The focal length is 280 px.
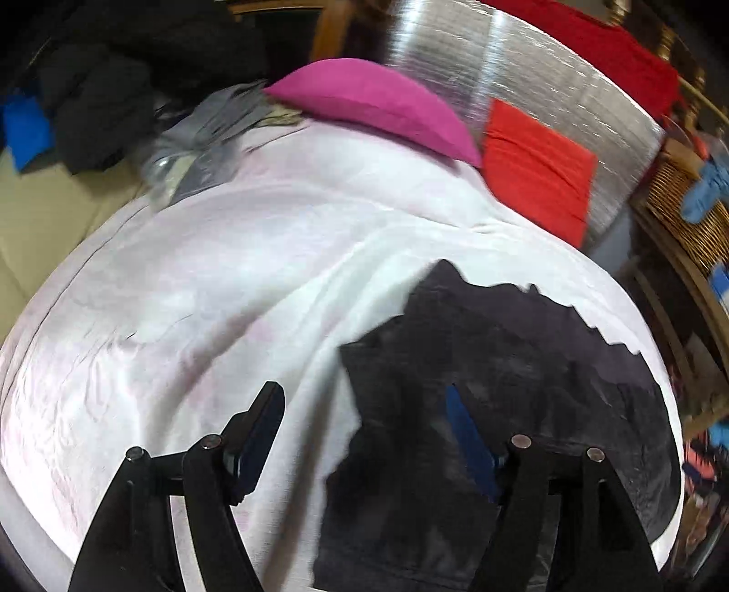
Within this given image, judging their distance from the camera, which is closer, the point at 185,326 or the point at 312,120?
the point at 185,326

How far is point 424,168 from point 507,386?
15.79 inches

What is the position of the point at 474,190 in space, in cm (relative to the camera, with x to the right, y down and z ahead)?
(21.0, -23.1, 46.1)

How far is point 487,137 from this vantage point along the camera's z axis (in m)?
0.63

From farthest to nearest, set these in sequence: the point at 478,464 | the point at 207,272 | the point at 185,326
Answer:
the point at 207,272, the point at 185,326, the point at 478,464

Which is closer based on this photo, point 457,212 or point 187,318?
point 187,318

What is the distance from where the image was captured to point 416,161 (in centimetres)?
43.8

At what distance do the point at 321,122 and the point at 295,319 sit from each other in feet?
1.36

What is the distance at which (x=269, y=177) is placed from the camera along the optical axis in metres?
0.44

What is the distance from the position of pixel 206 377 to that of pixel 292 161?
1.320 feet

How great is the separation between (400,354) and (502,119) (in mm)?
822

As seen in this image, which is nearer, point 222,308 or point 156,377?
point 156,377

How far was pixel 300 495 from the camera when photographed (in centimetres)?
14.9

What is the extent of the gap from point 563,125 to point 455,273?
2.708ft

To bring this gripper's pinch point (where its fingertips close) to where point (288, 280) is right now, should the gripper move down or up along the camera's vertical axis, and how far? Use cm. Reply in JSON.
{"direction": "up", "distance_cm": 6.7}

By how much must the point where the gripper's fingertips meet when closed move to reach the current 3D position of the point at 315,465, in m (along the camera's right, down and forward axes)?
(-0.031, 0.066, 0.032)

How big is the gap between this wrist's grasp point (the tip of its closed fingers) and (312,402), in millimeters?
74

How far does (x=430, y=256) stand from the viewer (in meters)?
0.35

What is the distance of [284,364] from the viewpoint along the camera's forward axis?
0.20 metres

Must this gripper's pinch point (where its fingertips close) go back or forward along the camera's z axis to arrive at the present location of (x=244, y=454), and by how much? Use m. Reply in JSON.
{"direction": "back", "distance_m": 0.063}

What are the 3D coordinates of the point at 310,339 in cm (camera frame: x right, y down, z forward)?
(-4.2, 2.2, 22.2)

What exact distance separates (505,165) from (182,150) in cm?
74.6

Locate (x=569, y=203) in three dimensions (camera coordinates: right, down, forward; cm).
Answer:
(60.2, -31.9, 60.3)

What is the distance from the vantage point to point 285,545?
125 millimetres

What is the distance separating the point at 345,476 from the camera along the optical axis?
0.16 metres

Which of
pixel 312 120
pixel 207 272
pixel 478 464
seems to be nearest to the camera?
pixel 478 464

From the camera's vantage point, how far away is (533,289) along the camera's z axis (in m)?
0.33
